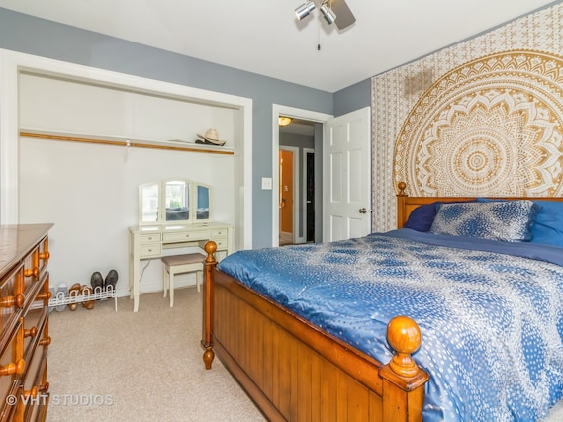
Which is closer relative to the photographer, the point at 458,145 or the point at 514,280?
the point at 514,280

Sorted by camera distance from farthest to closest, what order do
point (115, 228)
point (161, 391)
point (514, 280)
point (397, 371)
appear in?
point (115, 228) > point (161, 391) > point (514, 280) > point (397, 371)

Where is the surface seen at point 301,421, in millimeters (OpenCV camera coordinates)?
(73, 772, 1146)

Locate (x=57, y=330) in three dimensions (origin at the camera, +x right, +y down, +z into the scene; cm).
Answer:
(-179, 96, 256)

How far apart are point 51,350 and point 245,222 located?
1.95 meters

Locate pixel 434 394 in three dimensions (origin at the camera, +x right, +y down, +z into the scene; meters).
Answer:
(0.38, 0.45, 0.76)

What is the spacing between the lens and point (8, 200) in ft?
7.91

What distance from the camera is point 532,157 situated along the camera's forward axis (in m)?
2.37

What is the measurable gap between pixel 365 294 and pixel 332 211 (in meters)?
2.94

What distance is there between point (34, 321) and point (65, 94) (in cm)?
267

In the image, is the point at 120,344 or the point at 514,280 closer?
the point at 514,280

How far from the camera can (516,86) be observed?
2.43 m

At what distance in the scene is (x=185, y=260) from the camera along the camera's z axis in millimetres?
3203

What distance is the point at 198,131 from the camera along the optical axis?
3785 millimetres

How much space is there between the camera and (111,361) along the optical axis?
2087mm

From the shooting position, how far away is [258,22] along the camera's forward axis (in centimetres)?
254

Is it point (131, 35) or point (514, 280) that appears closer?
point (514, 280)

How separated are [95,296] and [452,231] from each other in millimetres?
3146

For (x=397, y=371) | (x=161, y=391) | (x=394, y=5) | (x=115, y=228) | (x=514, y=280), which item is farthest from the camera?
(x=115, y=228)

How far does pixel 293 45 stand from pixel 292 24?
13.9 inches

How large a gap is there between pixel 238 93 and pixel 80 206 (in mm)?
2020

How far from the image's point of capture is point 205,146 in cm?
354

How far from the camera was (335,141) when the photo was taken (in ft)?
12.9
